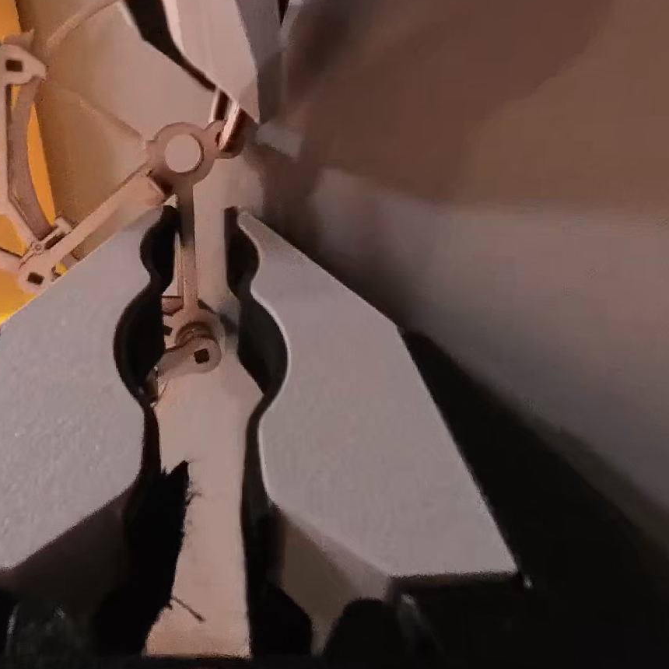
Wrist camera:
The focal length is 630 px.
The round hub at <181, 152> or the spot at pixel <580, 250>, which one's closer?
spot at pixel <580, 250>
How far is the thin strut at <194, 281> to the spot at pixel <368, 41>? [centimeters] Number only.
6.2
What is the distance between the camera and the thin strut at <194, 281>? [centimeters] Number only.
14.1
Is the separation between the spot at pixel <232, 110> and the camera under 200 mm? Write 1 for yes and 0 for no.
1
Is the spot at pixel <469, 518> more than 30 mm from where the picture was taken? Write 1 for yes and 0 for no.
1
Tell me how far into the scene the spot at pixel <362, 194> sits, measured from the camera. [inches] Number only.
5.0
